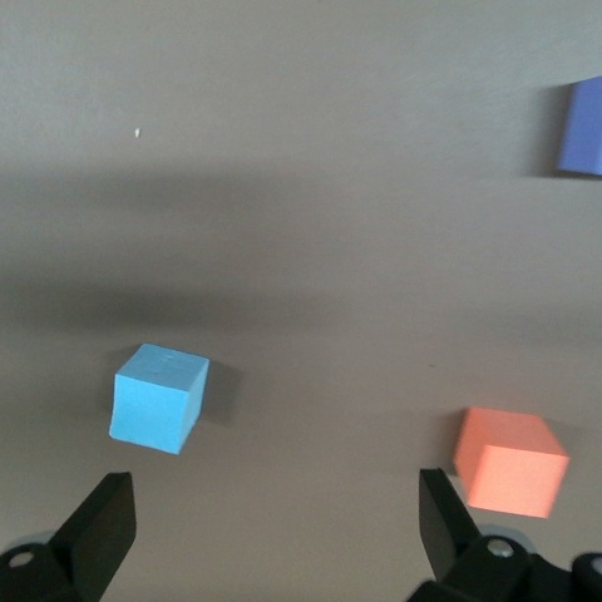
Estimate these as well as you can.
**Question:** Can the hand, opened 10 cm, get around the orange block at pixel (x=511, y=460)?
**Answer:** yes

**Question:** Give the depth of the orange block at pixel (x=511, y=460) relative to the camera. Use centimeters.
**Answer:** 37.4 cm

